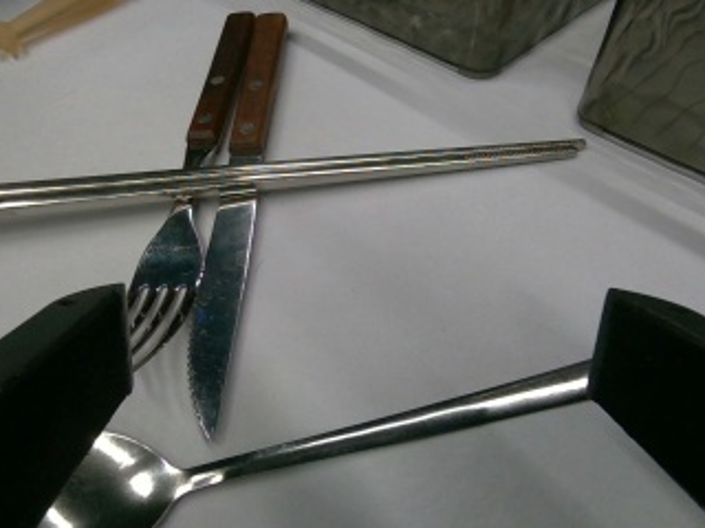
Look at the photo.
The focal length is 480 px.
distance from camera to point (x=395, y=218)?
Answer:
Estimated at 16.6 centimeters.
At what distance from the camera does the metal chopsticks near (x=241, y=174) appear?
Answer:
I'd estimate 17.2 centimeters.
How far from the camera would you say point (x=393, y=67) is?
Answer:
Somewhere near 21.9 centimeters.
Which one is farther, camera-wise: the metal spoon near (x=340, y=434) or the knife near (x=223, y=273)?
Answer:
The knife is the more distant one.
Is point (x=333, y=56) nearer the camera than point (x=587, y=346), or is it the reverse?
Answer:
Point (x=587, y=346) is the nearer one.
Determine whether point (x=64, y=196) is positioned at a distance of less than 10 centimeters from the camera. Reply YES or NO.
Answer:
NO
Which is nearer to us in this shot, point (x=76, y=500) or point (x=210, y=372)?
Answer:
Point (x=76, y=500), it seems.
